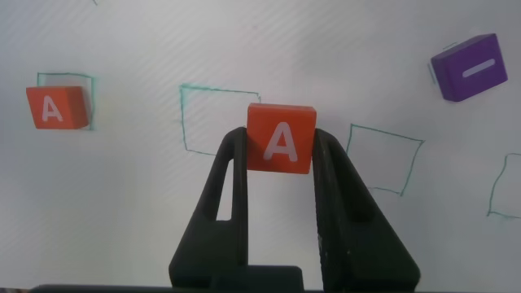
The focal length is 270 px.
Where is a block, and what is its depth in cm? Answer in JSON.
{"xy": [281, 123], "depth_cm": 11.2}
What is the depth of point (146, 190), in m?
0.213
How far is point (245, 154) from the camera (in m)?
0.105
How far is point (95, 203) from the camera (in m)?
0.221
